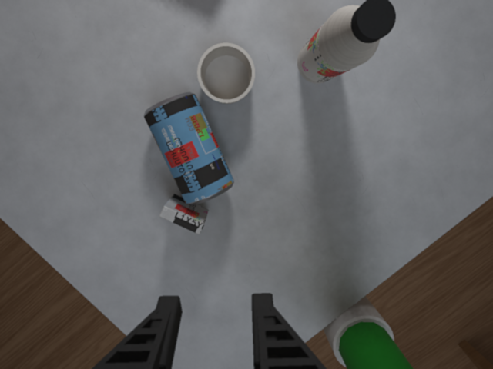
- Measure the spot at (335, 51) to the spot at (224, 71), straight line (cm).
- 16 cm
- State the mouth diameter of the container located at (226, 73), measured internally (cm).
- 6 cm
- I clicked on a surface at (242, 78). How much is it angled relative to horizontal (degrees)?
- 0°
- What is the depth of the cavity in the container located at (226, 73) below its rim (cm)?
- 4 cm
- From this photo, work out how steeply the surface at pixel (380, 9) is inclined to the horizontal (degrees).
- 0°
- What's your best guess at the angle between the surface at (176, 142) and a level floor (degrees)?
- 10°
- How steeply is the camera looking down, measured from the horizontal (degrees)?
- 79°
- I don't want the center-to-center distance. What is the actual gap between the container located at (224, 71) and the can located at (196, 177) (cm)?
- 1 cm
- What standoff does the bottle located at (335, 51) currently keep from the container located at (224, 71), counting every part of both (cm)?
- 6 cm
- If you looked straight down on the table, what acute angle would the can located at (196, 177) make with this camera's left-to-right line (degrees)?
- 67°
